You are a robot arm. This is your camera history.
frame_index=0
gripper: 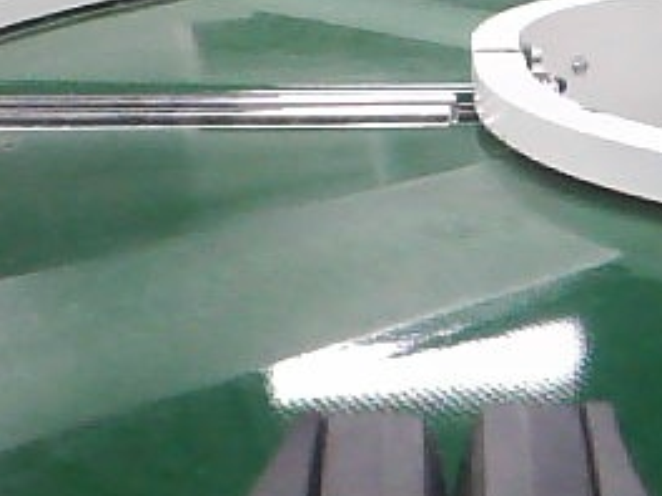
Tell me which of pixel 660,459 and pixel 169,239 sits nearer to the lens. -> Pixel 660,459.
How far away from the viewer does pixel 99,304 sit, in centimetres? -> 64.2 cm.
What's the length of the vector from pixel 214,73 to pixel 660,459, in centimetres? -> 67.3 cm.
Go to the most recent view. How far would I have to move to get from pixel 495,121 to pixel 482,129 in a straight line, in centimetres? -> 2.9 cm.
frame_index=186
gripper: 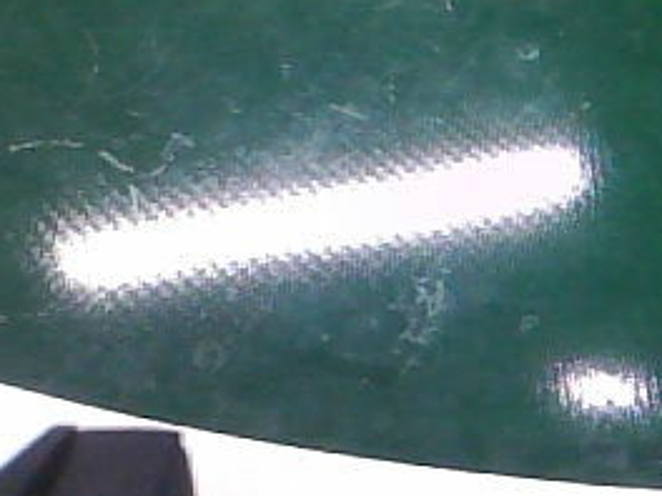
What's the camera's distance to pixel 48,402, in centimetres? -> 32.7 cm.
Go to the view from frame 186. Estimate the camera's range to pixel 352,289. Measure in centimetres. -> 38.1 cm.
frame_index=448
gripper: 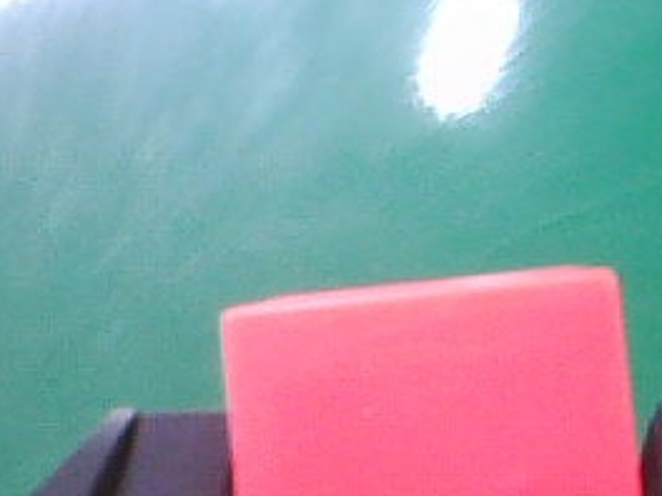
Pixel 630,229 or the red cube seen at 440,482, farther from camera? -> Pixel 630,229.
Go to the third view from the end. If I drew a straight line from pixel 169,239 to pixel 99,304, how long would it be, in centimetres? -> 8.7 cm.
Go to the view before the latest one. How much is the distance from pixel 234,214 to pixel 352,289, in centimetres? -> 4.9 cm.
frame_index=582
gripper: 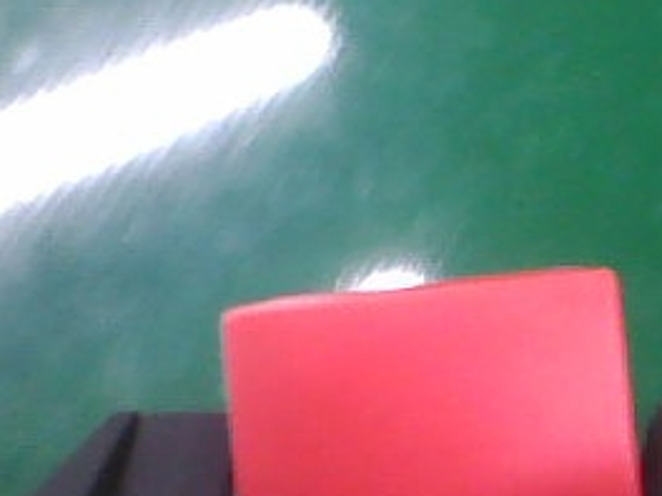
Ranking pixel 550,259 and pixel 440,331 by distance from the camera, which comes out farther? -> Pixel 550,259.
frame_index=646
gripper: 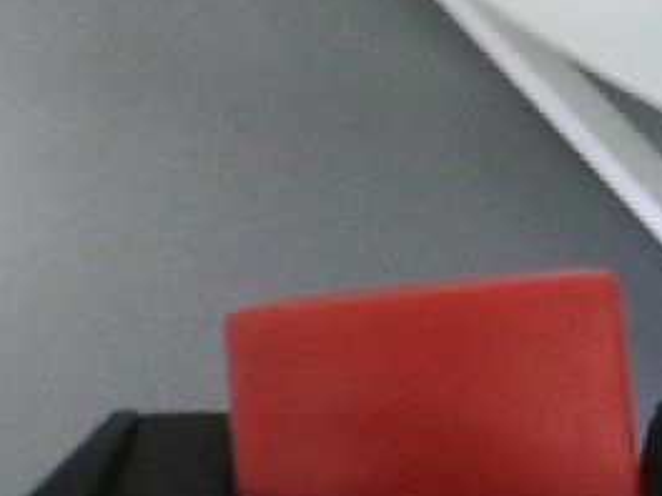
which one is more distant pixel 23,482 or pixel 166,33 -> Pixel 166,33.
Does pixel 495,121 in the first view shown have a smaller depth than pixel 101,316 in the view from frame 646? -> Yes.
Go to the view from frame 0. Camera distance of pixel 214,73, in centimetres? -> 106.7 cm.
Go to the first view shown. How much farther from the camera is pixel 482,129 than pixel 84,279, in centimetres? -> 21.3 cm.
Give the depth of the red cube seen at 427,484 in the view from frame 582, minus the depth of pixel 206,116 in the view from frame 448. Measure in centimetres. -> -25.9 cm.
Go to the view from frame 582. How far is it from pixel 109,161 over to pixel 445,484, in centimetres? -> 32.0 cm.
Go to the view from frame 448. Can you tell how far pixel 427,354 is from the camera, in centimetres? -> 10.7 cm.
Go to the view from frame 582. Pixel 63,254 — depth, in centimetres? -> 39.7 cm.
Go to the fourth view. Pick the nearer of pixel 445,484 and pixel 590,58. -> Pixel 445,484.
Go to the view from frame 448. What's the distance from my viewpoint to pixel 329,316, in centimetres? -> 10.7 cm.
